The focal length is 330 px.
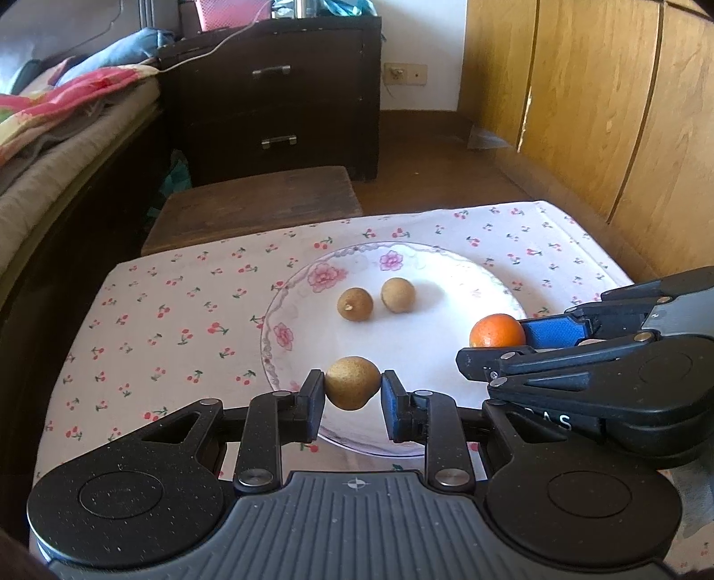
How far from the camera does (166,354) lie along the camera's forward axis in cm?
23.9

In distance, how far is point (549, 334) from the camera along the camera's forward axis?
0.543 feet

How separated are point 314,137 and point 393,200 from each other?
277mm

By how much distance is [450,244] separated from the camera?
335 millimetres

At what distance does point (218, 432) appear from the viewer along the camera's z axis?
0.086 metres

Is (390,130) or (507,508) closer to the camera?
(507,508)

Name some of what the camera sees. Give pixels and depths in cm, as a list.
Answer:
- dark wooden stool [254,205]: 39.8 cm
- dark drawer chest [276,93]: 69.9 cm
- white floral plate [313,338]: 24.1 cm

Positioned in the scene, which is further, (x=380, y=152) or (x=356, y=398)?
(x=380, y=152)

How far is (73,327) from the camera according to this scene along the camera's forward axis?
11.16 inches

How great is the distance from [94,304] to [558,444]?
39.5cm

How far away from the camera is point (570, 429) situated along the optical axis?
3.05 inches

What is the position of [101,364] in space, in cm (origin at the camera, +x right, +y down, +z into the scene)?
(-22.2, 5.4, 22.4)

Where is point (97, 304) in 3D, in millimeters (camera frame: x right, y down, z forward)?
(-277, 2, 278)

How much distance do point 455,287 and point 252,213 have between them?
0.258m

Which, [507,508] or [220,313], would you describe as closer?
[507,508]

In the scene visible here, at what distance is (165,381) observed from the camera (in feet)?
0.722

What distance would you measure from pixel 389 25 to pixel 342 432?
1308 mm

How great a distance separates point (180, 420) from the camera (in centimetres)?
8.2
